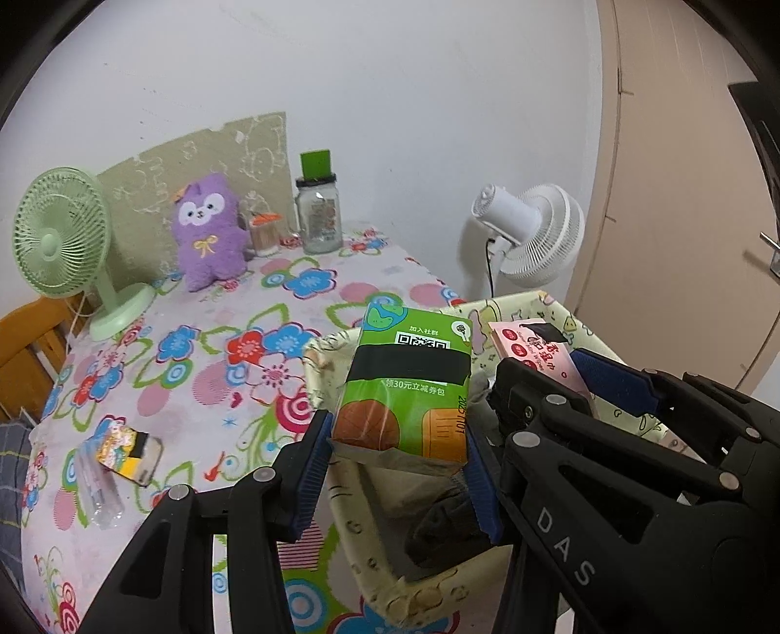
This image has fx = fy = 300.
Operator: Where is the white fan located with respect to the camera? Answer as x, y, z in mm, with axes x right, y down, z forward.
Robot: 334, -243, 639
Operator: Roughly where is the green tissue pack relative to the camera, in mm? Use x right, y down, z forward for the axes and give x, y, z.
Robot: 6, 19, 112
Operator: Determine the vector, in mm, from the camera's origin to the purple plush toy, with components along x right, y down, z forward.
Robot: -317, -189, 418
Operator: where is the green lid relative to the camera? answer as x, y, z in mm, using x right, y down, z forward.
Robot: -127, -291, 427
